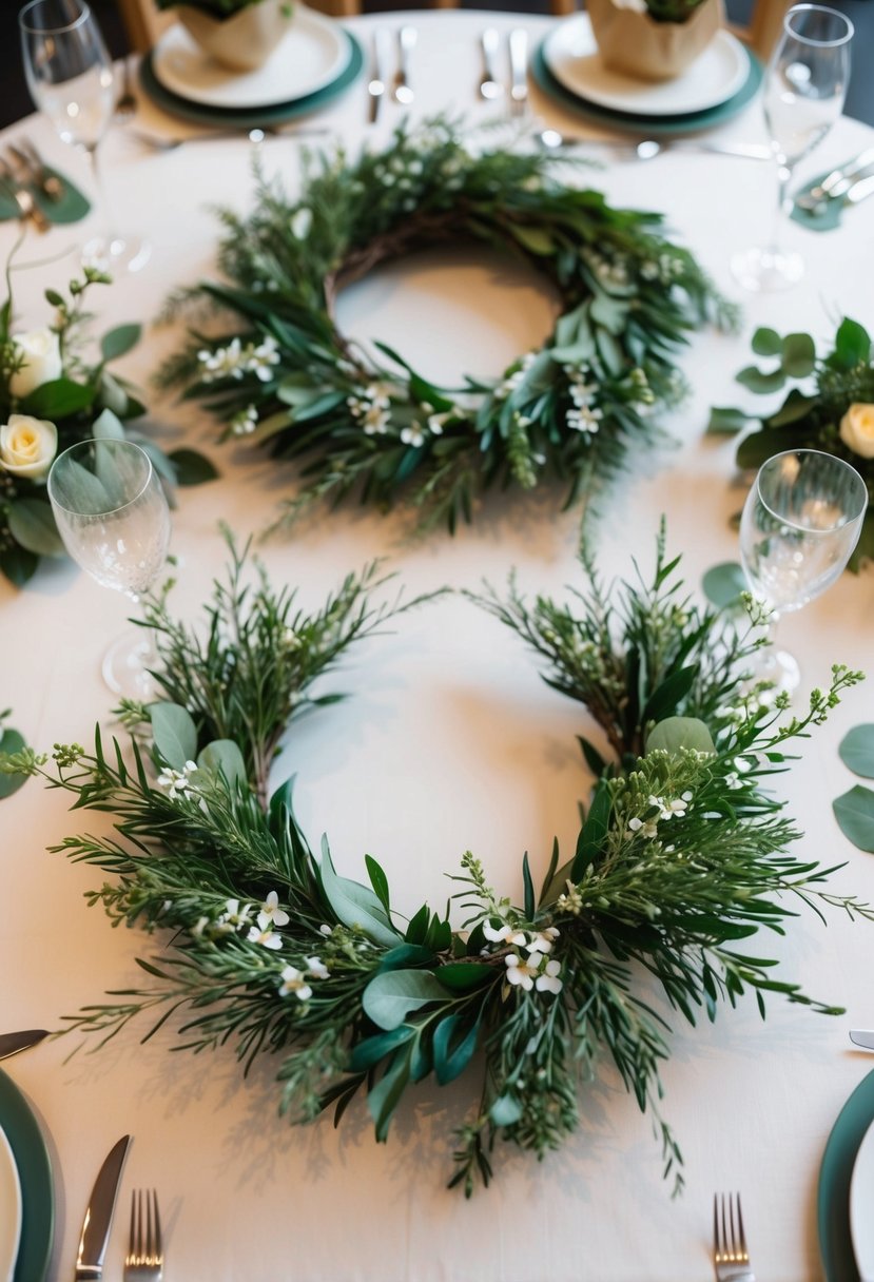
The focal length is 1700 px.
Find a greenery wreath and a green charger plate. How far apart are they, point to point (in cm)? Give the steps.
Greenery wreath: pixel (390, 396), depth ≈ 171.4 cm
Green charger plate: pixel (646, 119), depth ≈ 198.6 cm
Offset in the image plane ≈ 46.5 cm
Depth offset = 198.6 - 171.4 = 27.2 cm
Straight-line distance = sqrt(offset in the image plane^2 + depth offset^2) = sqrt(46.5^2 + 27.2^2) = 53.9 cm
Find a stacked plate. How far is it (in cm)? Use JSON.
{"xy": [645, 98], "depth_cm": 198.5}
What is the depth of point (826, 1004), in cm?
135.9
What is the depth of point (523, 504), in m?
1.702
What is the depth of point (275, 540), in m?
1.677
